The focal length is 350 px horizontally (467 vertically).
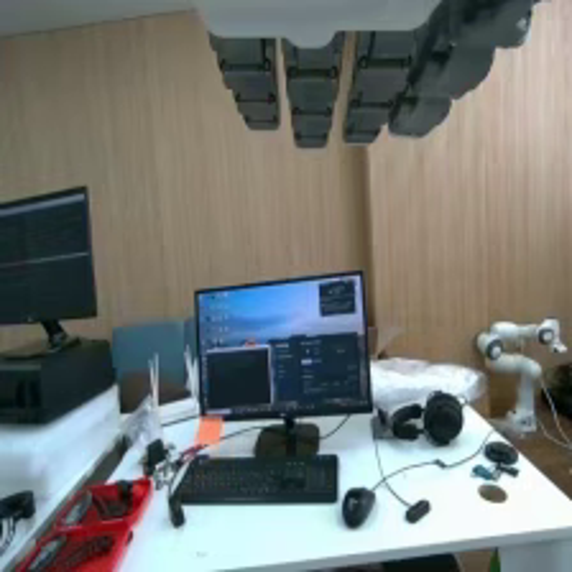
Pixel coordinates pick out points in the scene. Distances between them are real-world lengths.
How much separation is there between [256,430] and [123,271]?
1950 mm

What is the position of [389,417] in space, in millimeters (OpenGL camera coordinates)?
(325, -324, -1137)

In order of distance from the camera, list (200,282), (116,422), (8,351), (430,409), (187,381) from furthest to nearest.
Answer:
(200,282) → (187,381) → (116,422) → (8,351) → (430,409)

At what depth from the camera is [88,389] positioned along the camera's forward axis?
1.175 m

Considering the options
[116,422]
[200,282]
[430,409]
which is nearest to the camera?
[430,409]

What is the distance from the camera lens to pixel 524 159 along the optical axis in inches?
100.43

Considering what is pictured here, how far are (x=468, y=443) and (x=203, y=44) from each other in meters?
2.606

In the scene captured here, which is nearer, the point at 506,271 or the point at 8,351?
the point at 8,351

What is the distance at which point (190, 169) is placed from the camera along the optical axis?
266.2cm

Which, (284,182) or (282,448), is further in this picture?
(284,182)

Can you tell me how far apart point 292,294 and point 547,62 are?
266.3cm

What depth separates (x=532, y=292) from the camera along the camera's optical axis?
103.38 inches

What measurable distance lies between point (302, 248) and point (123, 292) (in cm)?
141.7

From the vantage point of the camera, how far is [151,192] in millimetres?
2661

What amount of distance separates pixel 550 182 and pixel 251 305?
2.593 meters

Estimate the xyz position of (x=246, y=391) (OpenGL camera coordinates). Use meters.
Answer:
(-0.136, -0.253, -1.103)

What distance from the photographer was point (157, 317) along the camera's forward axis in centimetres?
274.4

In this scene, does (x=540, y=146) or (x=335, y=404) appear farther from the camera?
(x=540, y=146)

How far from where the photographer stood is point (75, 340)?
1243mm

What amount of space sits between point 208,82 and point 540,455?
10.083 ft

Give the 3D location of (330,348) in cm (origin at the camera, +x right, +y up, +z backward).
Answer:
(12.5, -14.5, -106.9)

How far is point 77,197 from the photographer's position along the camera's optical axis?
1127mm

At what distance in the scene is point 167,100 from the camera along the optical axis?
261.5 cm
